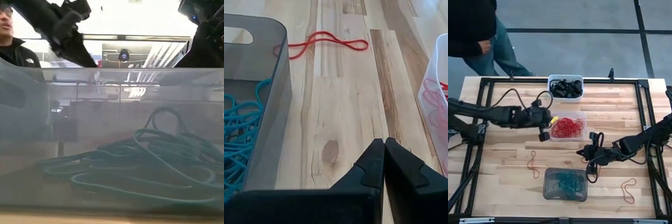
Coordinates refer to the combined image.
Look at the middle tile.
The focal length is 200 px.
How far does the camera sit from point column 253, row 108 (centimetres)?
Around 23.5 centimeters

Estimate the real-world distance between point column 322, row 41 and point column 295, row 31. Give it in centimetres.
Around 4.6 centimeters

Point column 304, row 143 vs point column 351, row 81, which is nearer the lens?
Point column 304, row 143

